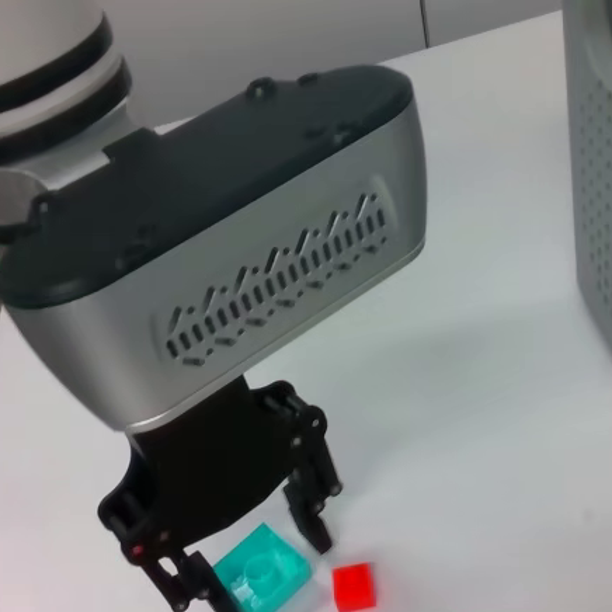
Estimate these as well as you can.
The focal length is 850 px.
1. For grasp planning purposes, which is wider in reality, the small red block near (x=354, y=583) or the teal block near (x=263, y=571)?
the teal block
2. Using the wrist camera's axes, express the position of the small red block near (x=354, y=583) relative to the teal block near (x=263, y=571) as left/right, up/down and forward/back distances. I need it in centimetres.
right by 3.8 cm, then down by 0.2 cm, then back by 1.0 cm
